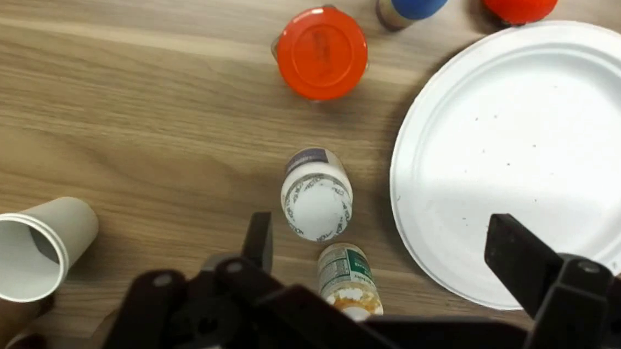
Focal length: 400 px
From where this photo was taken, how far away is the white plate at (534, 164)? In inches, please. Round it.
12
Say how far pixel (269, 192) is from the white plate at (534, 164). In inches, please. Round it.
8
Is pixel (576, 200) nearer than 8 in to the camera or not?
no
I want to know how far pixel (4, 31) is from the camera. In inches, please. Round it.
11
